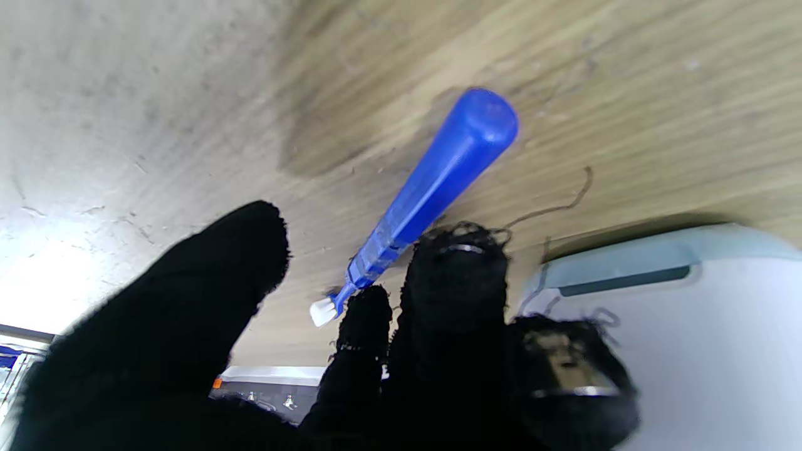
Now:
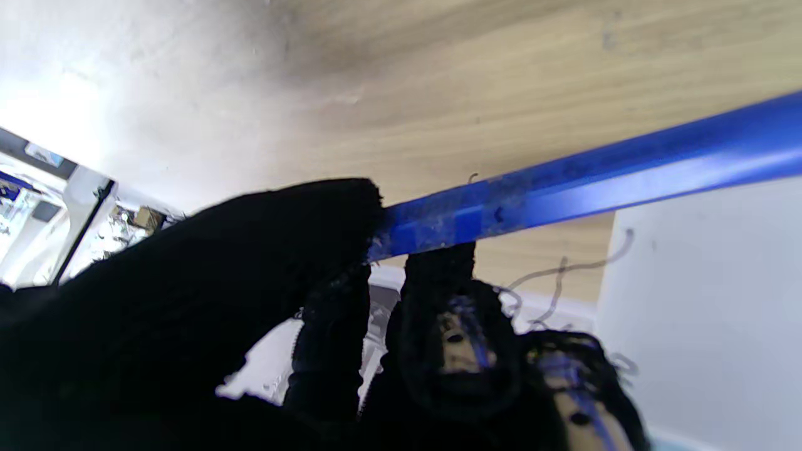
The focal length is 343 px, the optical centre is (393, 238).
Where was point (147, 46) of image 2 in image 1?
[34, 251]
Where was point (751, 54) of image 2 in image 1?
[565, 175]
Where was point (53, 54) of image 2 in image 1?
out of view
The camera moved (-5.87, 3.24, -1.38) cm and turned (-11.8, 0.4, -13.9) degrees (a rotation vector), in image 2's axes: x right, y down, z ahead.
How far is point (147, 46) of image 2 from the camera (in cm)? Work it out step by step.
Same point in image 1: (34, 251)
Lens distortion: small
Without the rotation = (34, 251) rotated by (11.8, -0.4, 13.9) degrees = (31, 88)
Disparity in x = 31 - 147 = -116 px
Pixels from centre = 31 - 393 = -362 px
Depth = (focal length * move right - pixels from centre * move ahead) / disparity = (343 * (-5.87) - (-362) * (-1.38)) / (-116) = (-2013.41 - 499.56) / (-116) = -2512.97 / (-116) = 21.7 cm
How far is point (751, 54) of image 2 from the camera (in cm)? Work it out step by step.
Same point in image 1: (565, 175)
Lens distortion: too large to triangulate
Depth ~ 10.2 cm
